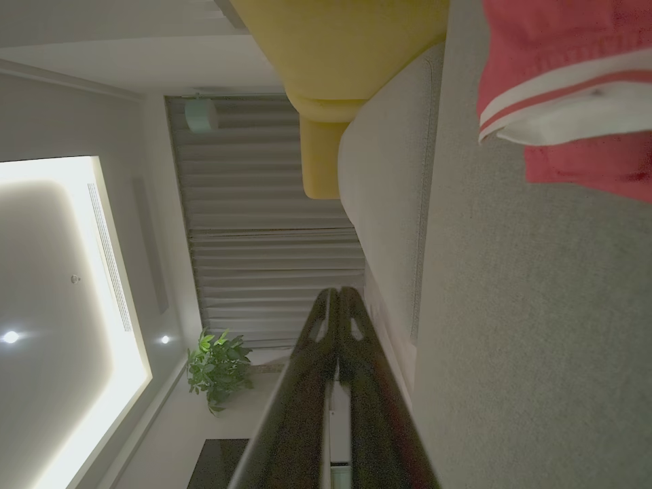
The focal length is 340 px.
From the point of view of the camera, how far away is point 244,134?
12.028ft

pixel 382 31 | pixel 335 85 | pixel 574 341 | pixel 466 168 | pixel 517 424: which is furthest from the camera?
pixel 335 85

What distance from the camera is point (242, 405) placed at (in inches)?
130.23

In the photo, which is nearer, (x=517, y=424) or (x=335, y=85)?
(x=517, y=424)

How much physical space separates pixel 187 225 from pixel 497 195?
4044mm

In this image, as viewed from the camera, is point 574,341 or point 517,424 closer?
point 574,341

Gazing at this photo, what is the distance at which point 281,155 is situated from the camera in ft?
12.20

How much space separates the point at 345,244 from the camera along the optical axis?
3.97m

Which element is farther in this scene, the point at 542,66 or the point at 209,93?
the point at 209,93

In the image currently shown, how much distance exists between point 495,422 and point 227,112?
3.87 meters

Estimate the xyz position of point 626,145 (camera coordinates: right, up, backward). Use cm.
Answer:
(10.3, 3.4, -11.1)

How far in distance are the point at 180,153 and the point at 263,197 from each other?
0.97 metres

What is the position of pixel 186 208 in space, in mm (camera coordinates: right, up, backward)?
(-1561, 401, -3829)

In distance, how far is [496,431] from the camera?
212 mm

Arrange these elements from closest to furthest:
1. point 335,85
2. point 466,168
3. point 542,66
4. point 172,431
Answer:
point 542,66 → point 466,168 → point 335,85 → point 172,431

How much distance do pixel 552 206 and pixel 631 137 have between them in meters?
0.06

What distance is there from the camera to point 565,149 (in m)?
0.13

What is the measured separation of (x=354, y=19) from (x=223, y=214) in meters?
3.53

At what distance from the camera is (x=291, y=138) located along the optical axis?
144.82 inches

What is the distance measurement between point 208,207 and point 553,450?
3983 millimetres

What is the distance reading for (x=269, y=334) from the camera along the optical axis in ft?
13.97

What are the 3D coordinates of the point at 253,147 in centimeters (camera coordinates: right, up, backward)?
(-77.2, 103.0, -369.7)

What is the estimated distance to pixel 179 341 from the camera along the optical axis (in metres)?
4.12
